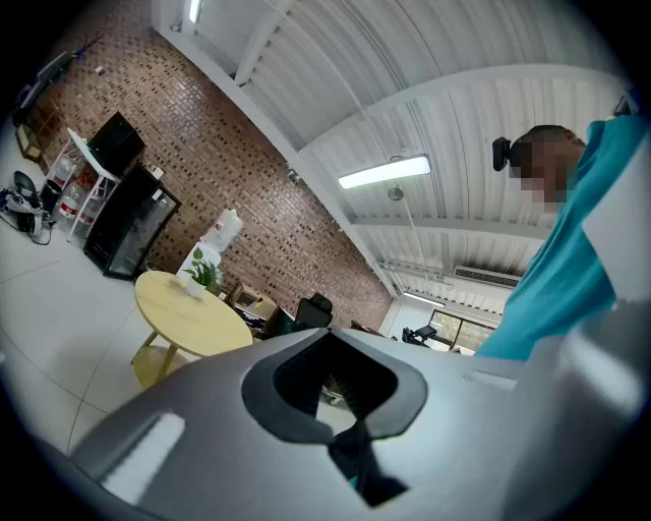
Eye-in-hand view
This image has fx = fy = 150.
How much farther from the viewer is point (275, 311) than point (245, 293)? Reply in plain English.
34 cm farther.
Distance between point (275, 311) and point (245, 293) please
Reply in plain English.
They're about 61 cm apart.
